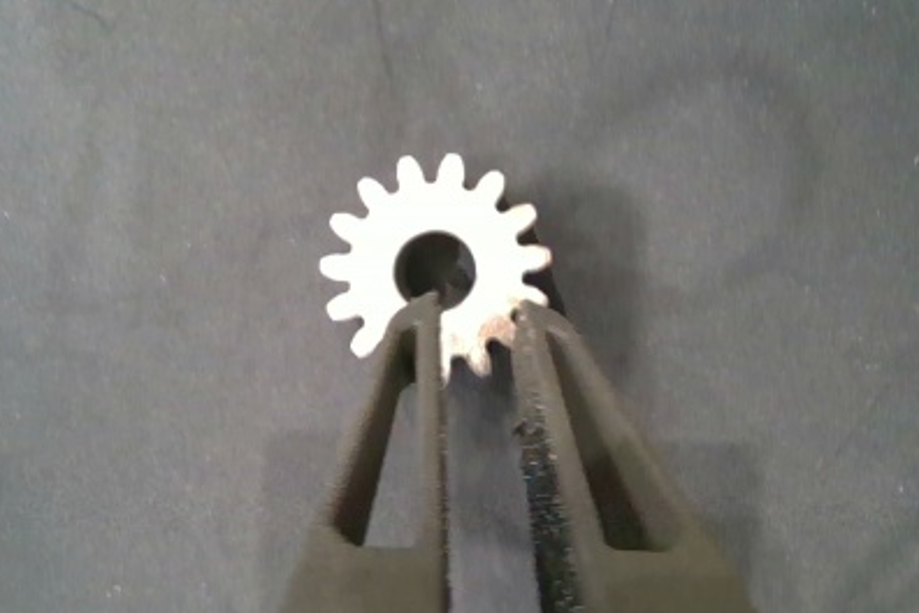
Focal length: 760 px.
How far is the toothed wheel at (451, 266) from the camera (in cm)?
14.2
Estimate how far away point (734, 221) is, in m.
0.160
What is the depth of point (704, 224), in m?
0.160
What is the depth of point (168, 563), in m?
0.179
